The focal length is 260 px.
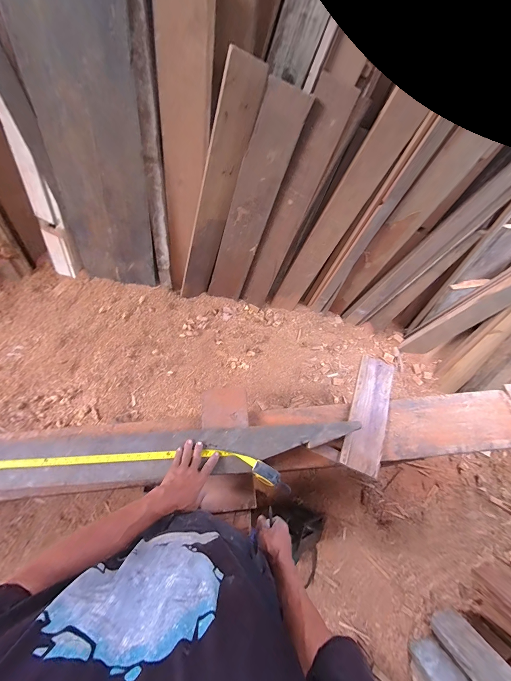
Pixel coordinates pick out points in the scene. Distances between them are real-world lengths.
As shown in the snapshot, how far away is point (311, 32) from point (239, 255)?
0.620 m

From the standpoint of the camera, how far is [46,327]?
1.067 meters

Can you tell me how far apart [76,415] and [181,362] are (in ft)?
1.336

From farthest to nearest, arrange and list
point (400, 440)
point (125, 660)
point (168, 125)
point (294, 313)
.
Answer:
point (294, 313) > point (400, 440) > point (168, 125) > point (125, 660)

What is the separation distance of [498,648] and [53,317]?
2142 mm

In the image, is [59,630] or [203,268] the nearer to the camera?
[59,630]

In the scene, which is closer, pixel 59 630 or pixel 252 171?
pixel 59 630

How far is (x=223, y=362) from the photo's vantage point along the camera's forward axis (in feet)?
3.494

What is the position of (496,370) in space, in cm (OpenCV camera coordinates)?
(111.5, 13.7, 121.8)

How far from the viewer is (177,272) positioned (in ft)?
3.536

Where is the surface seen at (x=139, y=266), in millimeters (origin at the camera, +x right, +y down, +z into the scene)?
(-465, -297, 1052)

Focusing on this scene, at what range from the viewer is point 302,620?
0.407 m

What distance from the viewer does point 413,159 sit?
31.13 inches

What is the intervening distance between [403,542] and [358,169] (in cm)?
150.2

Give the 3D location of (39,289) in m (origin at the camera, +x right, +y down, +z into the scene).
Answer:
(-0.923, -0.216, 1.122)

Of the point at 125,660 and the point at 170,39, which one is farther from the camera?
the point at 170,39

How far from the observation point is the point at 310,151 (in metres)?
0.771

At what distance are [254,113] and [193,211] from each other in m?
0.331

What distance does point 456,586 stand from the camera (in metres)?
1.114

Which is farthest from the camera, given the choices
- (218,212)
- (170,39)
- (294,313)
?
(294,313)

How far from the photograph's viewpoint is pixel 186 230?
947 mm

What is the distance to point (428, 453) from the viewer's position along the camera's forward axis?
2.660 feet

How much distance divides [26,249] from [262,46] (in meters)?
1.091
